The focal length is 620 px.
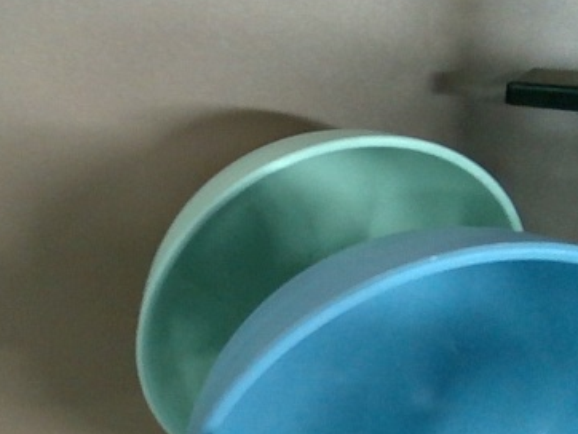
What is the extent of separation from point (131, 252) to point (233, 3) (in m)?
0.10

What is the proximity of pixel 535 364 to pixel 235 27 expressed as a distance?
0.14 m

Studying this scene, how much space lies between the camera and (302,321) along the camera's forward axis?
4.79 inches

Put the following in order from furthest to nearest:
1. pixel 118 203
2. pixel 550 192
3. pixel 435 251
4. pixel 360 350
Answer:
pixel 550 192 → pixel 118 203 → pixel 360 350 → pixel 435 251

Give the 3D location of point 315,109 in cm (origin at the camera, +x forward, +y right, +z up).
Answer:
(22.8, 0.9, 3.8)

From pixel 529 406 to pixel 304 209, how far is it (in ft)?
0.32

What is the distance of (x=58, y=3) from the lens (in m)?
0.19

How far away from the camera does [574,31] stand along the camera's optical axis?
0.25 m

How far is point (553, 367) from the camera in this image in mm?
181

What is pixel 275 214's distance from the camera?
0.23 meters

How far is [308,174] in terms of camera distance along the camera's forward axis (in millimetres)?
221

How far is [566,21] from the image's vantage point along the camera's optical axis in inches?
9.66

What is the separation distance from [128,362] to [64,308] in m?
0.04

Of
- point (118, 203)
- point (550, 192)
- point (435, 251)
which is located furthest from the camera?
point (550, 192)

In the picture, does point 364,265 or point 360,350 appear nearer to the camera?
point 364,265

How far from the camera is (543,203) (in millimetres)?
279

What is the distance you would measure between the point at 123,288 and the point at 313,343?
0.09 m

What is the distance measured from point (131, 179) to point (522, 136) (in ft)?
0.51

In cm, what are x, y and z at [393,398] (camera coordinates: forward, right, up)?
(19.4, 3.3, -5.7)

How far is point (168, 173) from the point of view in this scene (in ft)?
0.72

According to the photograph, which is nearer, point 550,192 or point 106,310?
point 106,310

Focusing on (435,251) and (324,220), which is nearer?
(435,251)

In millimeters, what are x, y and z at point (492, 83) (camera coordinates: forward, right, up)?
(246, 76, 49)
